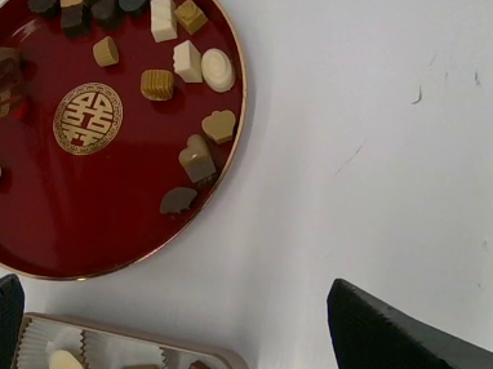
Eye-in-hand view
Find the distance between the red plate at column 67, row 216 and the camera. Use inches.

17.5

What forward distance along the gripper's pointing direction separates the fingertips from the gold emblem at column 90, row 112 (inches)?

11.6

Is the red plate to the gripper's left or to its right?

left

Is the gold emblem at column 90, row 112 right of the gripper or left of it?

left

